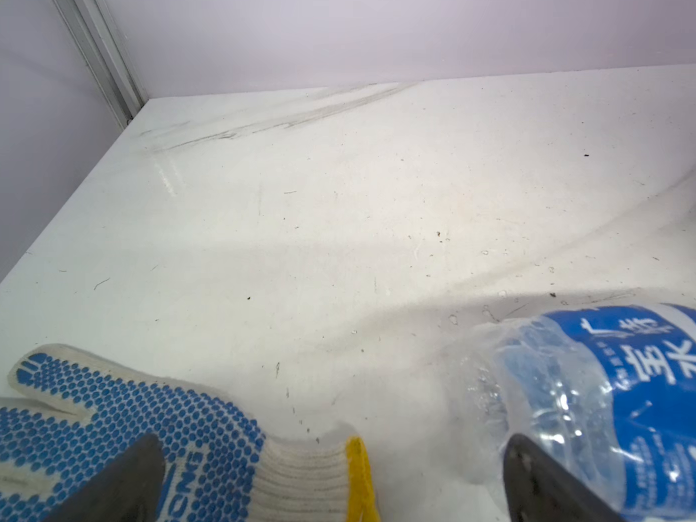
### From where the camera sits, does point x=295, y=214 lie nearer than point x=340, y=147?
yes

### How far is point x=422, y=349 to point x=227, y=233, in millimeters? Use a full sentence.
The 3D distance between point x=422, y=349 and point x=227, y=233 comes to 152 millimetres.

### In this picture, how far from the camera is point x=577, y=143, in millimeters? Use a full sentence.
The scene depth at point x=577, y=143 is 279 millimetres.

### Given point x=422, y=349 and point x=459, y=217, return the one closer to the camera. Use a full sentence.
Measured from the camera, the closer of point x=422, y=349 and point x=459, y=217 is point x=422, y=349.

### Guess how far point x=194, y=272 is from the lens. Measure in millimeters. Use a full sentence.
The camera is separated from point x=194, y=272 by 217 millimetres.

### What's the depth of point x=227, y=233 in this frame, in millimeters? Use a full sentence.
Point x=227, y=233 appears at a camera distance of 238 millimetres.

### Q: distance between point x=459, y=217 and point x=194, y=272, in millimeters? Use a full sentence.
The distance from point x=459, y=217 to point x=194, y=272 is 180 millimetres.

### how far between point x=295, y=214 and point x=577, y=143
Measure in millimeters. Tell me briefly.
Straight-line distance, point x=295, y=214 to point x=577, y=143: 233 millimetres.

